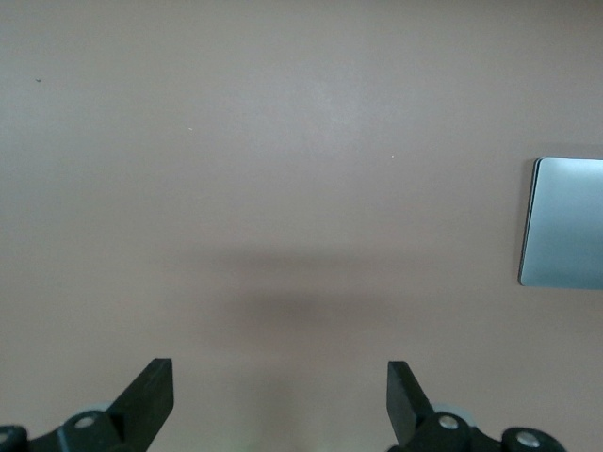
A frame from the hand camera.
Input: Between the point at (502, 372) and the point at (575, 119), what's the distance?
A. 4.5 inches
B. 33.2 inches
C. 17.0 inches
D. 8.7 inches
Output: C
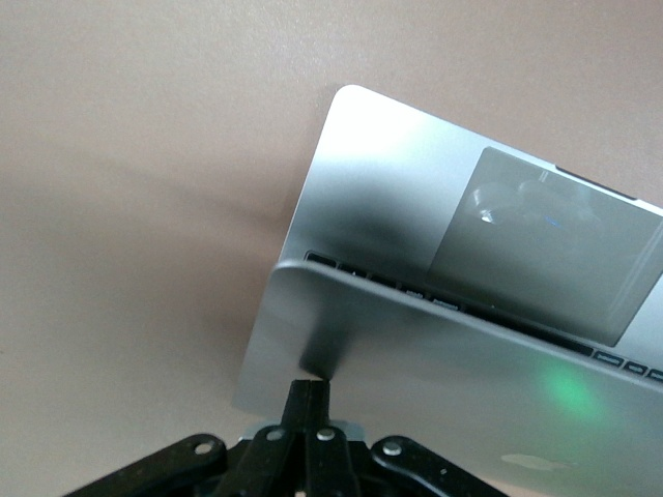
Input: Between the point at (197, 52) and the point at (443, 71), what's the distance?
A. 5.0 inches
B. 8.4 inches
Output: A
